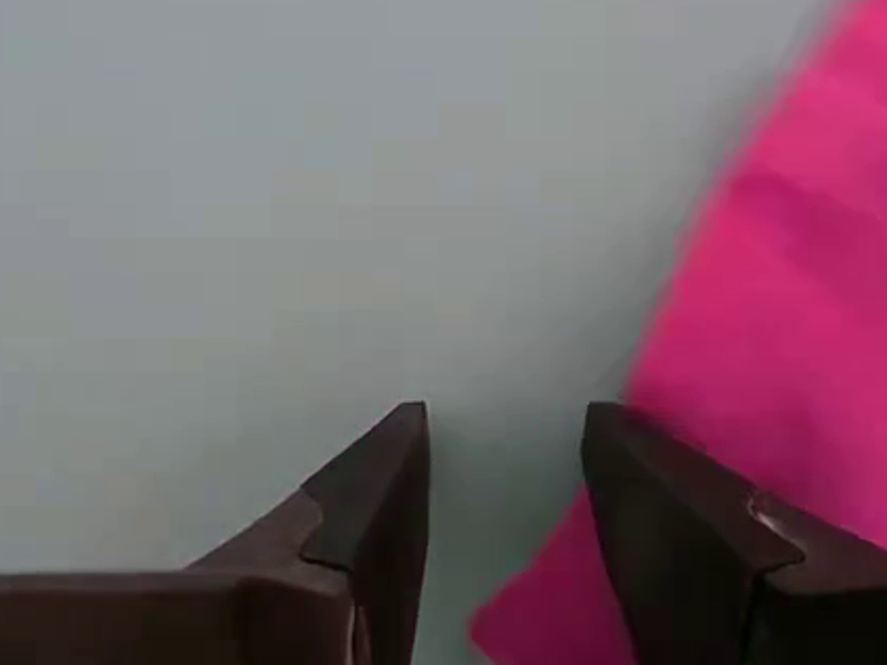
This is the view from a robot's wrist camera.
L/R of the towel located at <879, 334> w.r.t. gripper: Right.
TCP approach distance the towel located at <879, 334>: 9 mm.
